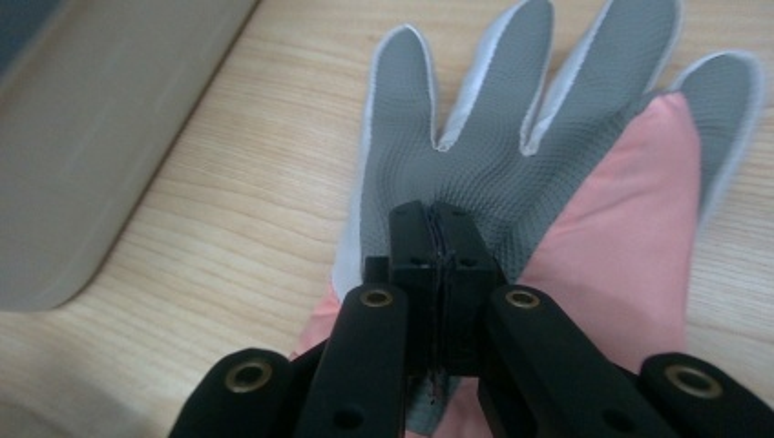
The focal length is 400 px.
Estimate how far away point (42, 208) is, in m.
0.15
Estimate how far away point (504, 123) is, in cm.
14.6
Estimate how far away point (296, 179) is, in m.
0.18
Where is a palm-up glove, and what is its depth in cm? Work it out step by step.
Pixel: (586, 176)
Edges: (360, 167), (721, 189)
Apparent span = √((721 − 360)² + (189 − 167)²) = 362 px
Actual span ≈ 10.9 cm
Distance from the camera = focal length × actual span / apparent span = 400 × 10.9 / 362 = 12.0 cm
